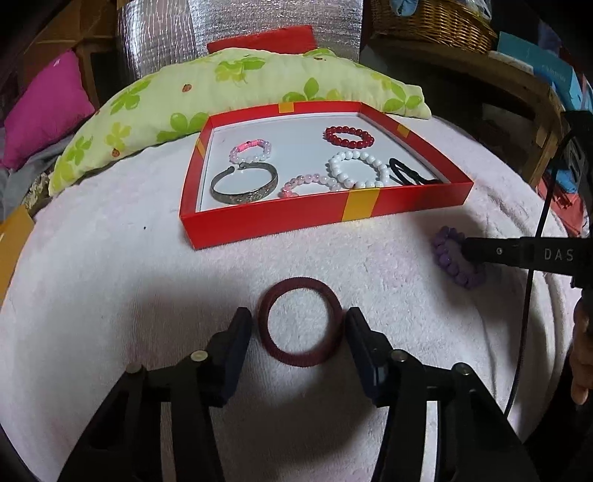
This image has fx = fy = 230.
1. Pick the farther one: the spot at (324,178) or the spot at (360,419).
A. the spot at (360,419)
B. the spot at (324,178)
B. the spot at (324,178)
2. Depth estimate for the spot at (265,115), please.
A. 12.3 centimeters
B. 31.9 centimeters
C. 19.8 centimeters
B. 31.9 centimeters
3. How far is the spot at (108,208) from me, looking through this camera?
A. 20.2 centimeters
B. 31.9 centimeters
A. 20.2 centimeters
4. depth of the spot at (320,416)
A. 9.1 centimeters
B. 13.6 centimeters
A. 9.1 centimeters
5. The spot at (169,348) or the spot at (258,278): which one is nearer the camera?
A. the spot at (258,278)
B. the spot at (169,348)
B. the spot at (169,348)
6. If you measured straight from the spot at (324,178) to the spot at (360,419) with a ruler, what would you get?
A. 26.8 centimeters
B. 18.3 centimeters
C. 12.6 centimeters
B. 18.3 centimeters
